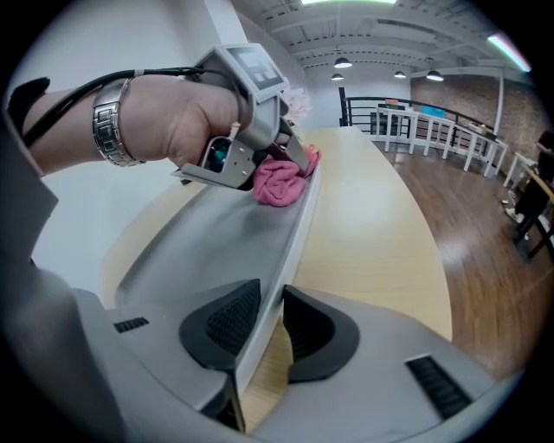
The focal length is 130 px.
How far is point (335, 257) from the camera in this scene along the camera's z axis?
0.128m

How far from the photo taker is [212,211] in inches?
7.83

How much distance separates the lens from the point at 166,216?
33.3 centimetres

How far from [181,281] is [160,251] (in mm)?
78

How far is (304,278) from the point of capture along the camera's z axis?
0.122 m

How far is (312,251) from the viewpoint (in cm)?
14.1

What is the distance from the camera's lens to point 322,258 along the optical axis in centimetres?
13.2

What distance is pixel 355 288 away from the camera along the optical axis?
10.0cm

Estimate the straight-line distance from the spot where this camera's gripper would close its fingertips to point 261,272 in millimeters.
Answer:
20

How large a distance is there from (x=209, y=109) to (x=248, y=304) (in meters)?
0.151

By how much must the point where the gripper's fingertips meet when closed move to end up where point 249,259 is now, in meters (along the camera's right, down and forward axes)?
(-0.019, -0.011, 0.029)

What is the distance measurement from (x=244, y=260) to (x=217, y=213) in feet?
0.316

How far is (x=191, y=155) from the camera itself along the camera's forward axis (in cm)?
8.9

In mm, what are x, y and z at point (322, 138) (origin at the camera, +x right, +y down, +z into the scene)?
(191, -324, 451)

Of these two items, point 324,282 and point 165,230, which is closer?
point 324,282

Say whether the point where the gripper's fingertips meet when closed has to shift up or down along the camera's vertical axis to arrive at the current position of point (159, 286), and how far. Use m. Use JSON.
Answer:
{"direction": "down", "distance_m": 0.039}

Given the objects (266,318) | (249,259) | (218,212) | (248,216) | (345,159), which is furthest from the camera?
(345,159)

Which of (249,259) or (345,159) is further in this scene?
(345,159)

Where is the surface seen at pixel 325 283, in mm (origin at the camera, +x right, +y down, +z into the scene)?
(48, 61, 113)

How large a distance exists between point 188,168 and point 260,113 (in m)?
0.071

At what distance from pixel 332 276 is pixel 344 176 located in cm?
19.8

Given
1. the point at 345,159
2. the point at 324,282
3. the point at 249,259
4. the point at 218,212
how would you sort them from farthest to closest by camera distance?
1. the point at 345,159
2. the point at 218,212
3. the point at 249,259
4. the point at 324,282

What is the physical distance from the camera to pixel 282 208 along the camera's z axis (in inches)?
7.02

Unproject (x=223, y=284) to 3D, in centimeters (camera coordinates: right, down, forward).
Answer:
(-5.4, 6.9, 12.5)

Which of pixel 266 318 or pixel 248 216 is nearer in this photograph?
pixel 266 318

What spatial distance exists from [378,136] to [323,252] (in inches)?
140.30

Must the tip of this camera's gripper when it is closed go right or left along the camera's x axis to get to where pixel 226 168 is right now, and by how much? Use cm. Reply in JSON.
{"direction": "left", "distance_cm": 3.4}
